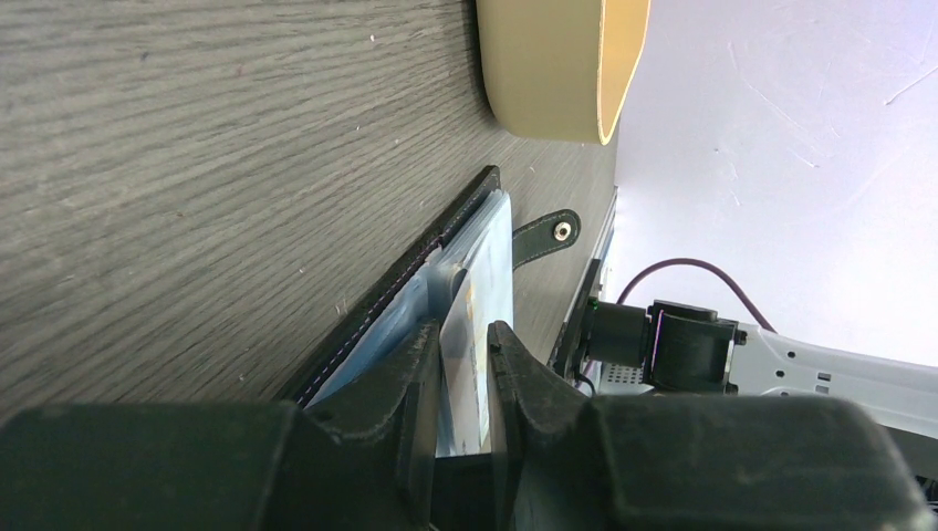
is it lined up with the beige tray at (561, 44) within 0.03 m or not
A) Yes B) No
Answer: B) No
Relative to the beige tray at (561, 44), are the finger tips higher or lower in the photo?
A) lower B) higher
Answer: A) lower
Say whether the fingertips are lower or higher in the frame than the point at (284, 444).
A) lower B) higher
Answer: B) higher
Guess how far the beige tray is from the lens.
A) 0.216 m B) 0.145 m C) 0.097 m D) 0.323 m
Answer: B) 0.145 m
